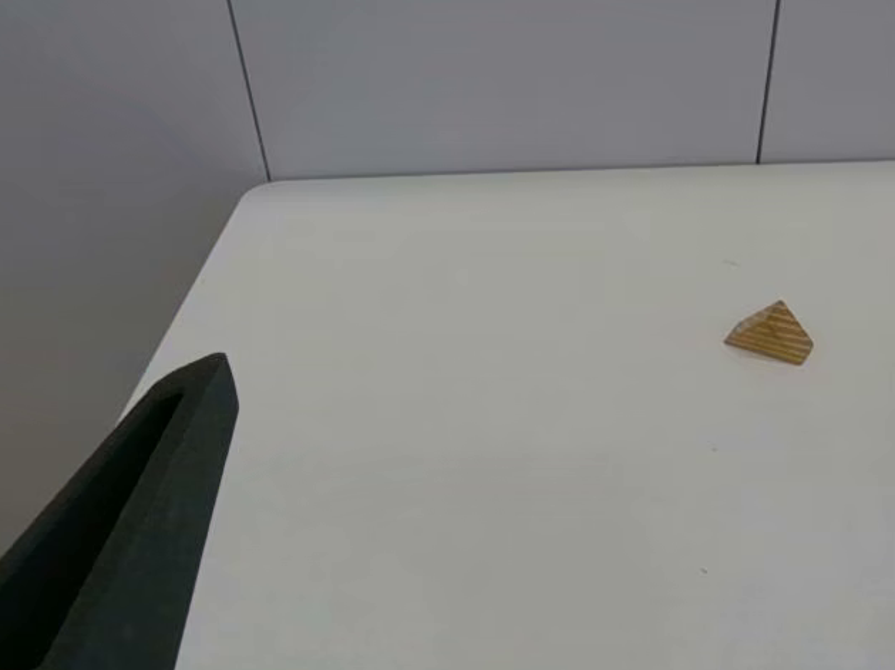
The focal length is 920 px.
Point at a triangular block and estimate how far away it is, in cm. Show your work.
Location: (770, 333)
Edges: (742, 319), (809, 338)
Apparent size = sqrt((809 - 742)^2 + (338 - 319)^2) = 70 px
True size ≈ 4.1 cm
Distance from the camera = focal length * true size / apparent size = 920 * 4.1 / 70 = 53.9 cm
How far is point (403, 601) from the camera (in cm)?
40.7
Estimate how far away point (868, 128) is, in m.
0.71
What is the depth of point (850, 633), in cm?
38.7
